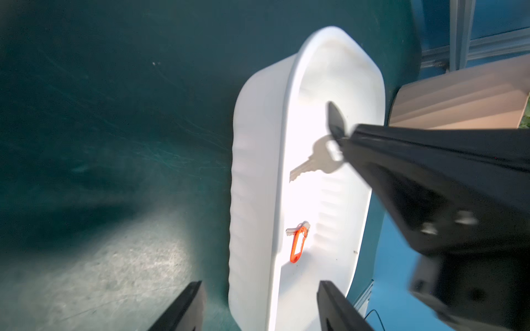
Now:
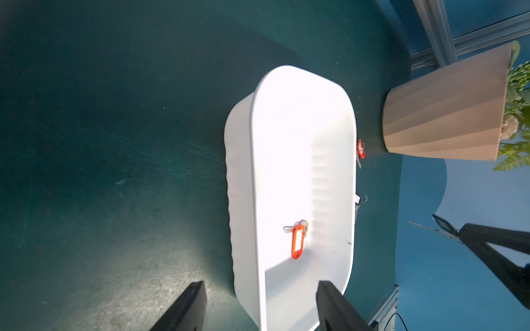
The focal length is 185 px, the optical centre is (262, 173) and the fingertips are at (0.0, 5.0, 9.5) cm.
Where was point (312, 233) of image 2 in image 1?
[315, 236]
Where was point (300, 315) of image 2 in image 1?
[297, 326]
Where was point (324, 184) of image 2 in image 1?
[336, 185]
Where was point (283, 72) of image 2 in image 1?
[333, 34]
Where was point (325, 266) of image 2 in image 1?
[325, 273]
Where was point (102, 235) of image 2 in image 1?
[49, 246]
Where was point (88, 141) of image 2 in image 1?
[19, 99]
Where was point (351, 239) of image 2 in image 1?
[357, 248]
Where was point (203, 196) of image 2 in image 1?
[200, 192]
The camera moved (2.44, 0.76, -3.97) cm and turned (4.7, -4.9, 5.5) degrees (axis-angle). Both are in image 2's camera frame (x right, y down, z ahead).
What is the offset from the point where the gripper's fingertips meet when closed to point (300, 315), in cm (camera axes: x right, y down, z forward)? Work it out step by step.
Same point in image 1: (297, 326)
Lens distortion: small
Without the rotation = (297, 326) rotated by (-4.7, 4.9, -5.5) degrees = (334, 352)
Shift in y = 352 − 315 = 37 px
Pixels from centre = 352 − 173 = 179 px
Depth = (focal length × move down − pixels from centre × move ahead) / shift = (185 × 0.76 − 179 × (-3.97)) / 37 = (140.6 − (-710.63)) / 37 = 851.23 / 37 = 23.0 cm
Right of the camera ≈ 4.8 cm
Down from the camera ≈ 16.5 cm
Offset = (right, down, depth) − fingertips = (4.8, 16.5, 23.0) − (0.0, 5.0, 9.5) = (4.8, 11.5, 13.5) cm
If I closed now, would that point be between the fingertips? no
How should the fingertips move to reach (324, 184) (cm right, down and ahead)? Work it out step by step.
Same point in image 1: (336, 185)
Lens distortion: small
Without the rotation = (336, 185) rotated by (-4.7, 4.9, -5.5) degrees = (357, 193)
Shift in x = 357 − 324 = 33 px
Pixels from centre = 357 − 262 = 95 px
Depth = (focal length × move right − pixels from centre × move ahead) / shift = (185 × 2.44 − 95 × (-3.97)) / 33 = (451.4 − (-377.15)) / 33 = 828.55 / 33 = 25.1 cm
Right of the camera = (x − centre x) × depth / focal length = (324 − 262) × 25.1 / 185 = 8.4 cm
Down from the camera = (y − centre y) × depth / focal length = (184 − 173) × 25.1 / 185 = 1.5 cm
Offset = (right, down, depth) − fingertips = (8.4, 1.5, 25.1) − (0.0, 5.0, 9.5) = (8.4, -3.5, 15.6) cm
If I closed now, would that point be between the fingertips? no
